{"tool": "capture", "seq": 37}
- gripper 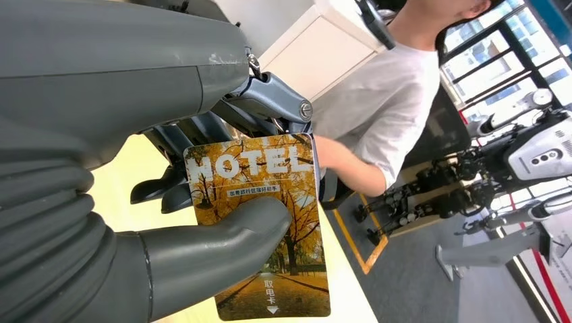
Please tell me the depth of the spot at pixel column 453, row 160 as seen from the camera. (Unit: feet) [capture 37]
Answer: 5 feet
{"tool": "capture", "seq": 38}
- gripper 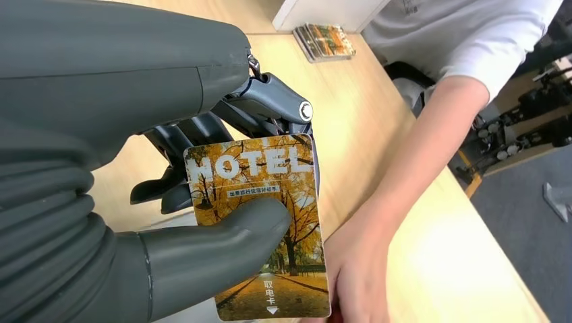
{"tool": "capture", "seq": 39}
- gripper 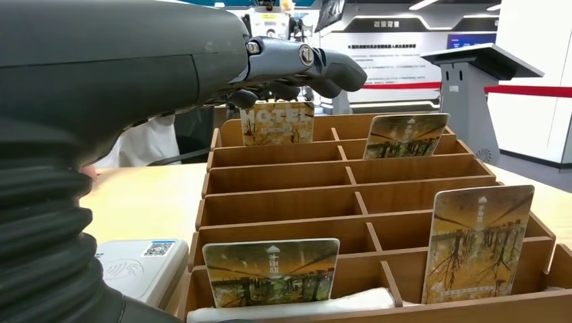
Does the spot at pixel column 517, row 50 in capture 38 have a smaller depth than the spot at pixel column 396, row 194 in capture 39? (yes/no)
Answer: No
